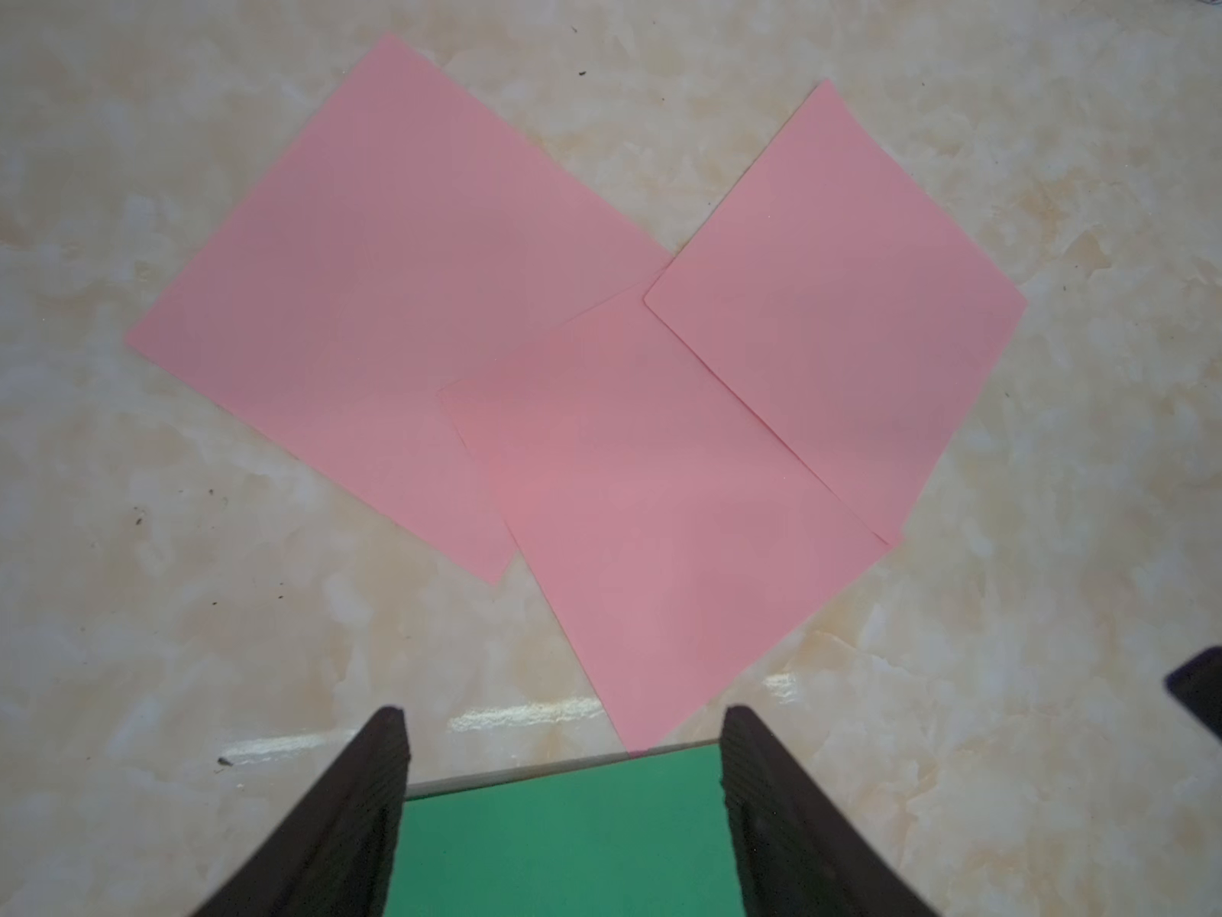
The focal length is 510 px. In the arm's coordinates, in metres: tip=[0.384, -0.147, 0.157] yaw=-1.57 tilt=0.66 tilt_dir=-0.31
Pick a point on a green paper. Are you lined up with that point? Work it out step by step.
Green paper: at (607, 838)
Spot straight below the gripper: (494, 615)
Offset right in the picture ≈ 0.053 m
Offset up in the picture ≈ -0.094 m
Picture right, in the arm's axes = (cos(yaw), sin(yaw)) = (cos(-1.57), sin(-1.57)) = (0.001, -1.000)
Picture up, in the arm's axes = (-sin(yaw), cos(yaw)) = (1.000, 0.001)
Move = offset right × picture right + offset up × picture up = 0.053 × (0.001, -1.000) + (-0.094) × (1.000, 0.001) = (-0.094, -0.053) m
New position = tip + move = (0.384, -0.147) + (-0.094, -0.053) = (0.290, -0.200) m
Distance to move = √((-0.094)² + (-0.053)²) = 0.108 m
Lined up (within 0.02 m)? 0.108 ≥ 0.02, so no
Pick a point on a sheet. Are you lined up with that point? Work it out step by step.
Sheet: at (689, 542)
Spot straight below the gripper: (494, 615)
Offset right in the picture ≈ 0.098 m
Offset up in the picture ≈ 0.030 m
Picture right, in the arm's axes = (cos(yaw), sin(yaw)) = (cos(-1.57), sin(-1.57)) = (0.001, -1.000)
Picture up, in the arm's axes = (-sin(yaw), cos(yaw)) = (1.000, 0.001)
Move = offset right × picture right + offset up × picture up = 0.098 × (0.001, -1.000) + 0.030 × (1.000, 0.001) = (0.030, -0.098) m
New position = tip + move = (0.384, -0.147) + (0.030, -0.098) = (0.414, -0.245) m
Distance to move = √(0.030² + (-0.098)²) = 0.102 m
Lined up (within 0.02 m)? 0.102 ≥ 0.02, so no
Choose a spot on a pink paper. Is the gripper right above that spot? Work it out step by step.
Pink paper: at (414, 243)
Spot straight below the gripper: (494, 615)
Offset right in the picture ≈ -0.043 m
Offset up in the picture ≈ 0.166 m
Picture right, in the arm's axes = (cos(yaw), sin(yaw)) = (cos(-1.57), sin(-1.57)) = (0.001, -1.000)
Picture up, in the arm's axes = (-sin(yaw), cos(yaw)) = (1.000, 0.001)
Move = offset right × picture right + offset up × picture up = -0.043 × (0.001, -1.000) + 0.166 × (1.000, 0.001) = (0.166, 0.043) m
New position = tip + move = (0.384, -0.147) + (0.166, 0.043) = (0.550, -0.104) m
Distance to move = √(0.166² + 0.043²) = 0.171 m
Lined up (within 0.02 m)? 0.171 ≥ 0.02, so no
